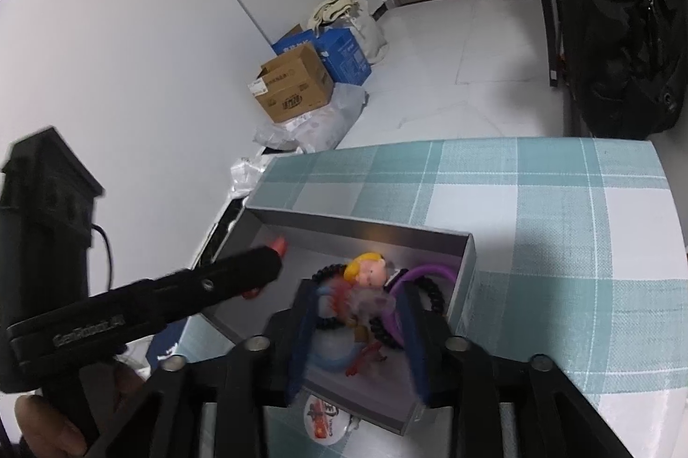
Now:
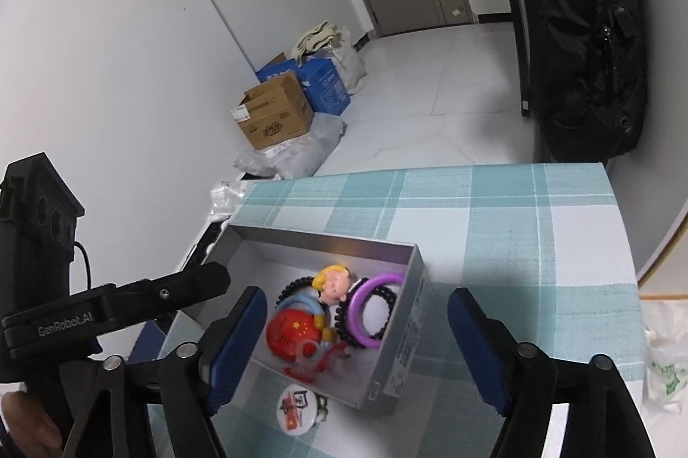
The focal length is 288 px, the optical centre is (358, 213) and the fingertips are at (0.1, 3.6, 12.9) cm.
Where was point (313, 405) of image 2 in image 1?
[345, 413]
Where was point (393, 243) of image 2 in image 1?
[442, 232]
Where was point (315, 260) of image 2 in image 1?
[345, 247]
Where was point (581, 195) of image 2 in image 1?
[634, 176]
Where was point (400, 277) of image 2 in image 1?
[448, 269]
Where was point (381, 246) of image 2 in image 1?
[427, 235]
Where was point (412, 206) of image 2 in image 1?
[453, 182]
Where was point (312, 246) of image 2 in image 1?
[341, 232]
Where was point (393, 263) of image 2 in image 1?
[440, 253]
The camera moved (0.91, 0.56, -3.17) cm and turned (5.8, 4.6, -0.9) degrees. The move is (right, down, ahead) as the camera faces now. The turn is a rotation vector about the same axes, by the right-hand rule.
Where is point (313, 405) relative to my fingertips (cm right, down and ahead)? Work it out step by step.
Same point in image 1: (345, 413)
Lens distortion: large, but it has little effect on this depth
Corrected for the turn = (345, 413) rotated by (-5.8, -4.6, 0.9) degrees = (316, 461)
Disparity in y = 461 − 405 = 56 px
Pixels from centre = 461 − 213 = 248 px
Depth = (focal length × move down − pixels from centre × move ahead) / disparity = (288 × 0.56 − 248 × (-3.17)) / 56 = (161.28 − (-786.16)) / 56 = 947.44 / 56 = 16.9 cm
Right of the camera ≈ -3.2 cm
Down from the camera ≈ 13.5 cm
Offset = (right, down, depth) − fingertips = (-3.2, 13.5, 16.9) − (0.1, 3.6, 12.9) = (-3.3, 9.9, 4.0) cm
Between the fingers? no
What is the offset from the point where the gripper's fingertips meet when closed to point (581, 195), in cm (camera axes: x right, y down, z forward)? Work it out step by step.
Same point in image 1: (634, 176)
Lens distortion: too large to triangulate
Depth ≈ 19.5 cm
Right of the camera ≈ 19.4 cm
Down from the camera ≈ -1.6 cm
Offset = (right, down, depth) − fingertips = (19.4, -1.6, 19.5) − (0.1, 3.6, 12.9) = (19.3, -5.2, 6.6) cm
Between the fingers? no
